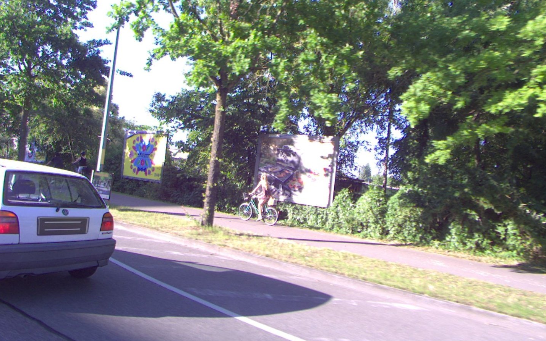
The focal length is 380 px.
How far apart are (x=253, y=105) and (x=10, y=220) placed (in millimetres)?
15865

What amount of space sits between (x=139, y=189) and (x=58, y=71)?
818cm

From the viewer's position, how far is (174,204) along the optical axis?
17322 millimetres

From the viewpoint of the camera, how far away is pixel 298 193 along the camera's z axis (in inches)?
641

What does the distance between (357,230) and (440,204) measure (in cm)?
293

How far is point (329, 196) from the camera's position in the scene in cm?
1550

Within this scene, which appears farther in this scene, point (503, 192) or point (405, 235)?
point (405, 235)

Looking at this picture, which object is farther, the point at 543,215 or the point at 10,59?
the point at 10,59

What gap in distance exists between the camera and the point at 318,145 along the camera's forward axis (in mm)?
15998

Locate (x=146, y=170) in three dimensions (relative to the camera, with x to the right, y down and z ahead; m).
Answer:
(-7.36, 0.03, 21.70)

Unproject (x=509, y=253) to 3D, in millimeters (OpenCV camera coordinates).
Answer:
(7237, 2467, 11764)

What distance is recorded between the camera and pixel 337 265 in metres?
7.88

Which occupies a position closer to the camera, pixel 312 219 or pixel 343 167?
pixel 312 219

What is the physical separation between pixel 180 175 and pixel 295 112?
1267 centimetres

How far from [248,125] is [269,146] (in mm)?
1323

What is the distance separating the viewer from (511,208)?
11.6m

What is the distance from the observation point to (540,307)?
6.64m

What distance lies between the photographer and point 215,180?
10.2m

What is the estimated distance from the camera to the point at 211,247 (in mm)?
8215

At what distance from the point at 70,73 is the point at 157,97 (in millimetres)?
4177

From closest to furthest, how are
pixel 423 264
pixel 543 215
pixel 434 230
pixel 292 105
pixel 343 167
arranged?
pixel 292 105
pixel 423 264
pixel 543 215
pixel 434 230
pixel 343 167

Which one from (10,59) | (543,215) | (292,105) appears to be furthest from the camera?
(10,59)

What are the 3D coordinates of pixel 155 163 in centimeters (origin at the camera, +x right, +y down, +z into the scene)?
(-673, -40, 2131)
